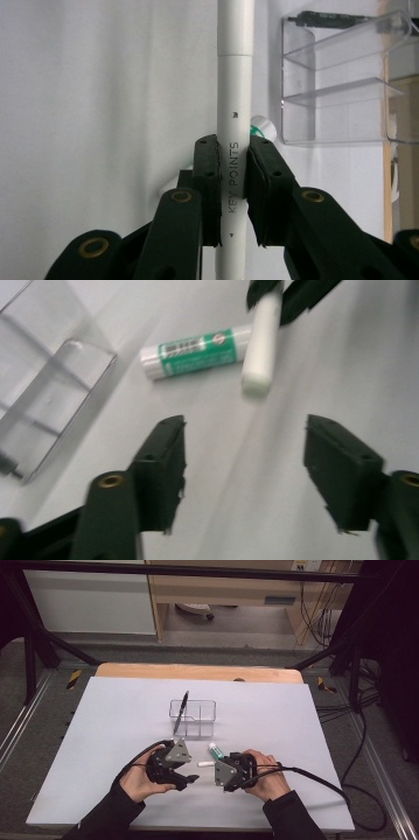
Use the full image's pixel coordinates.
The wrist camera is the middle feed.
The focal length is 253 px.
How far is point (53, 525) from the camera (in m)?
0.062
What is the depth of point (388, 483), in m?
0.066
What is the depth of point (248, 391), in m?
0.104
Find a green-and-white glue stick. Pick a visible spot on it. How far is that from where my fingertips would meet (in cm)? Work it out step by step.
Where the fingertips would meet: at (242, 434), depth ≈ 11.2 cm
Green-and-white glue stick: at (196, 351), depth ≈ 18.6 cm
Forward = object depth - fingertip depth = 18.6 - 11.2 = 7.4 cm
Right of the fingertips ≈ -2.7 cm
Down from the fingertips ≈ -5.7 cm
Distance = √(forward² + right² + down²) = √(7.4² + (-2.7)² + (-5.7)²) = 9.7 cm
